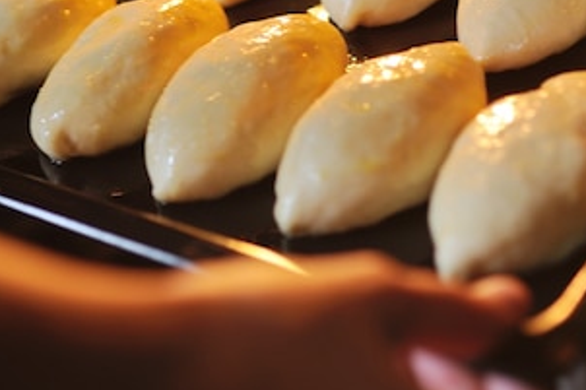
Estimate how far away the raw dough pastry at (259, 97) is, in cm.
89.3
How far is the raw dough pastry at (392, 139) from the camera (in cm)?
85.2
